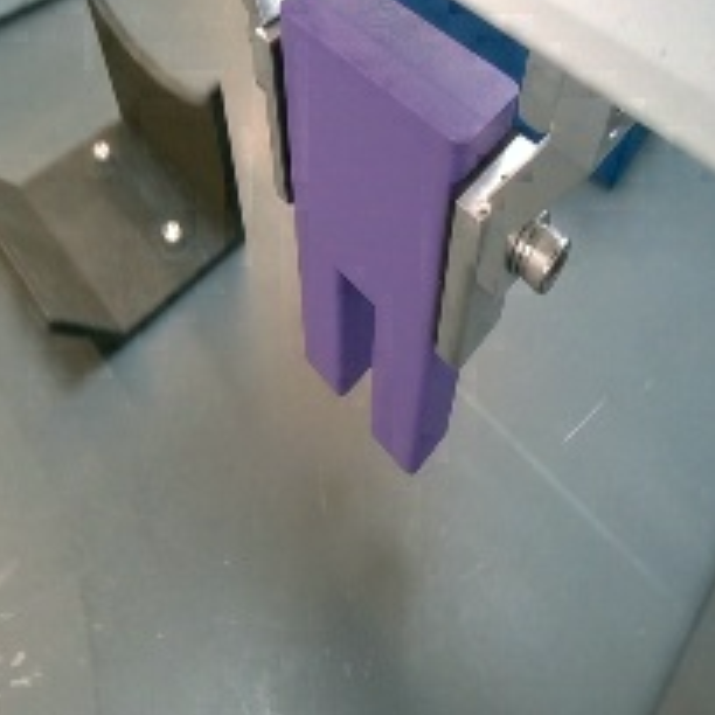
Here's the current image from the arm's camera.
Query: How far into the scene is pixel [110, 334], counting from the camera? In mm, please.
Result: 264 mm.
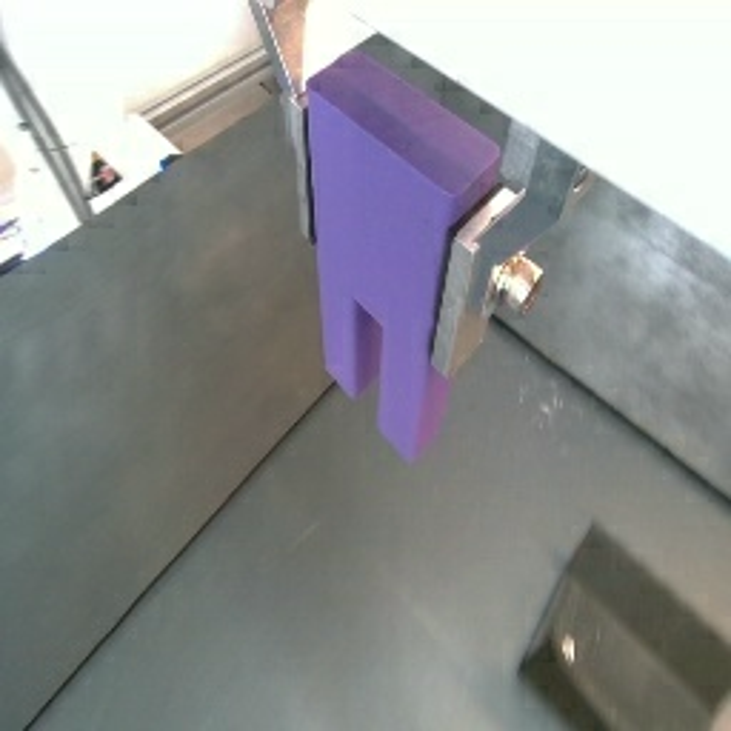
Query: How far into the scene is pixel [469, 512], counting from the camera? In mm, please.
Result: 407 mm.
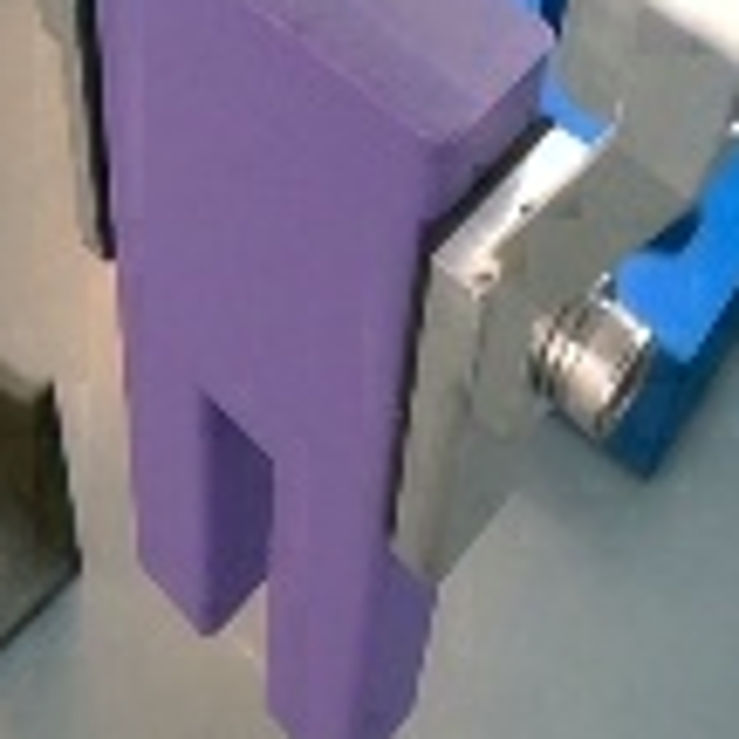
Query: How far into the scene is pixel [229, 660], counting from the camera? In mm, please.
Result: 368 mm.
